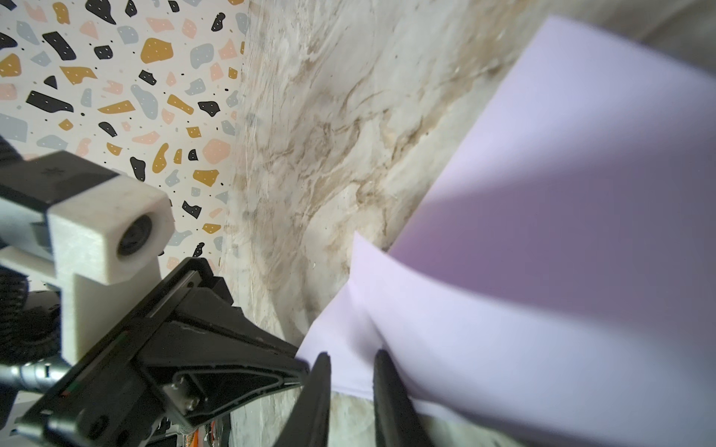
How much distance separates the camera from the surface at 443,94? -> 3.3 in or so.
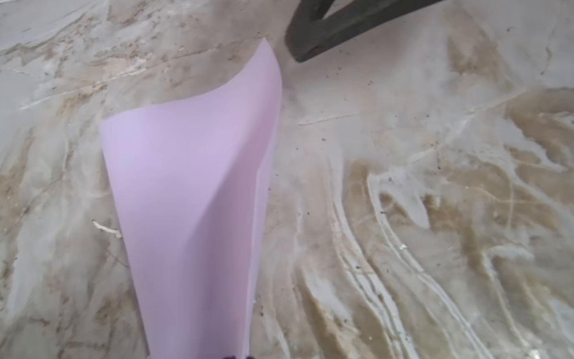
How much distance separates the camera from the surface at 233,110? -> 6.3 in or so.
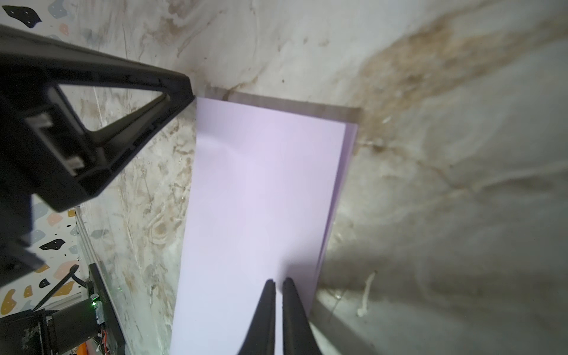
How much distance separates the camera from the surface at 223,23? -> 4.3 in or so.
